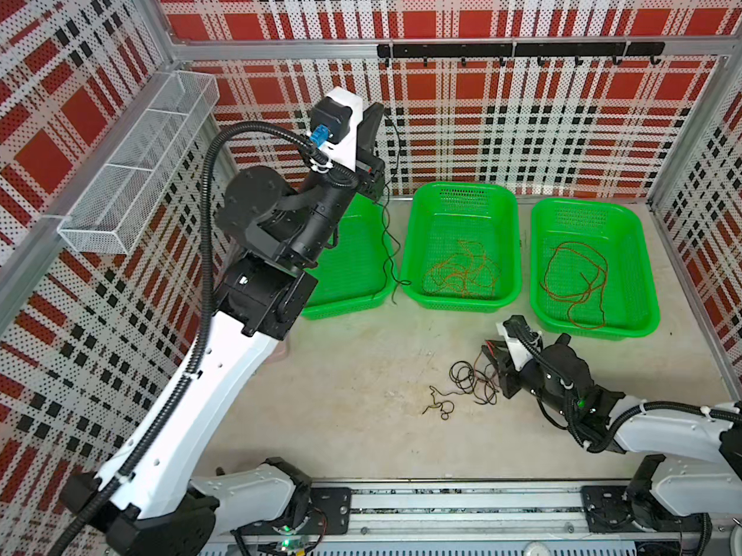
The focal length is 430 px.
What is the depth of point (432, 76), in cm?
99.0
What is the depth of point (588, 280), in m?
1.054
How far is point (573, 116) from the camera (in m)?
1.081
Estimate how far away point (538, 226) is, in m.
1.077
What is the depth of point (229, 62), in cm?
94.9
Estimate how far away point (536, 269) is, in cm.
97.7
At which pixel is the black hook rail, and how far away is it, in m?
(426, 52), 0.897 m
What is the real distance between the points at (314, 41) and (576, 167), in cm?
75.1
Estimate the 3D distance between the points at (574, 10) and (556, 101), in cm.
21.3
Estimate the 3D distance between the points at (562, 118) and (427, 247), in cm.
47.1
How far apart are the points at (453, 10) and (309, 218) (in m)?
0.639
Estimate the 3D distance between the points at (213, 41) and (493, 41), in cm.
59.0
